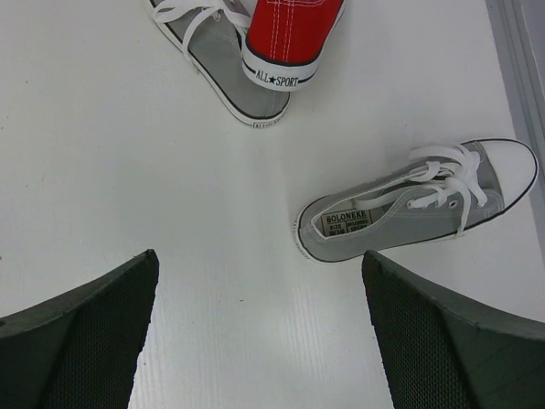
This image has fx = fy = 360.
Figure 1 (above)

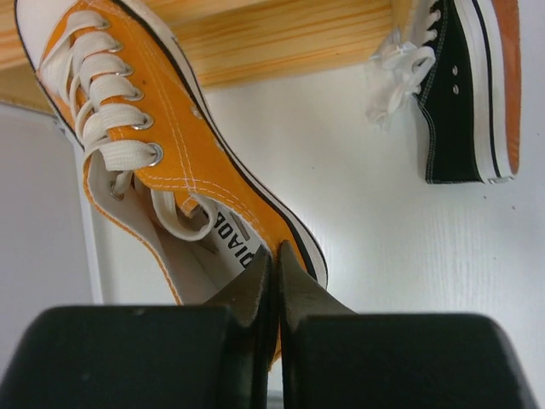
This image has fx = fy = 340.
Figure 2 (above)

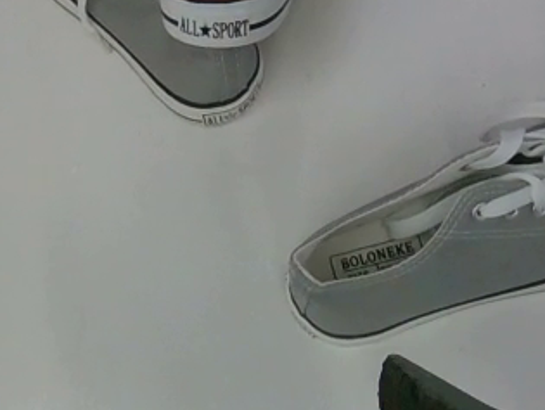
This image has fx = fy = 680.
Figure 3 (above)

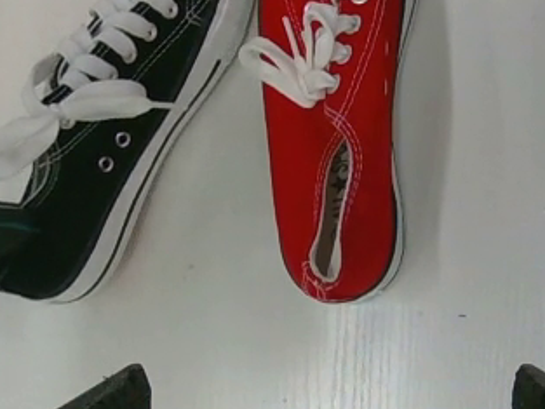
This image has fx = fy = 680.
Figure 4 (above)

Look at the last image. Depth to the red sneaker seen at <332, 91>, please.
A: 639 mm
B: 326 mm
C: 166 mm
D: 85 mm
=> B
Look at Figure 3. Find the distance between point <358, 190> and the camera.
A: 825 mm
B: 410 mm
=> B
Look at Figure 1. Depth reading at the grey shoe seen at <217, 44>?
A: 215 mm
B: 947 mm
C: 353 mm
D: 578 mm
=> C
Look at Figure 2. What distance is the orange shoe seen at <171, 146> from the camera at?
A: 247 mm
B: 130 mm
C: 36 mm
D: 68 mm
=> B
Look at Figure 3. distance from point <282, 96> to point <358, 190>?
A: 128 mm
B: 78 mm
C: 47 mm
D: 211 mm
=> B
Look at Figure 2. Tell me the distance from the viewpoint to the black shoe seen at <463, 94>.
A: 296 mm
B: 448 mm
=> A
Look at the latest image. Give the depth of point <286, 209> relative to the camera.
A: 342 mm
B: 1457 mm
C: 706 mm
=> A
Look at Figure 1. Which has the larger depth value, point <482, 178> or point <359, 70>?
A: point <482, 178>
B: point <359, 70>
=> B
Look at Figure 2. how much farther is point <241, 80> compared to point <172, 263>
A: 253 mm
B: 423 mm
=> A
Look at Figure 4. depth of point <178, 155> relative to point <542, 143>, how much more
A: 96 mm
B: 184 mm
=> A
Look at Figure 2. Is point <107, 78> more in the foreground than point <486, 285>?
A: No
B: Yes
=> B
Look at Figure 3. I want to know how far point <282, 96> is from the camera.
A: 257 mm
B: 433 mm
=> B
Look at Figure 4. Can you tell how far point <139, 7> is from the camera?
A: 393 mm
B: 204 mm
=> A
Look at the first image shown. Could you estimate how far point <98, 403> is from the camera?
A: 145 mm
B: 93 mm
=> B
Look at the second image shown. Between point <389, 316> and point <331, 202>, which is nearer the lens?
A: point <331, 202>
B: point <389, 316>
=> B
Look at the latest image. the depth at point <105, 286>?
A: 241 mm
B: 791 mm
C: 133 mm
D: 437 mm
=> D
